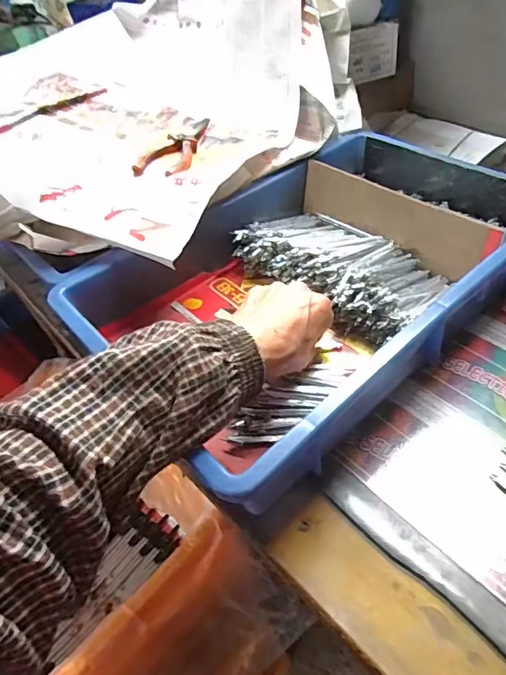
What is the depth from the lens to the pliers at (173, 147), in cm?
56.5
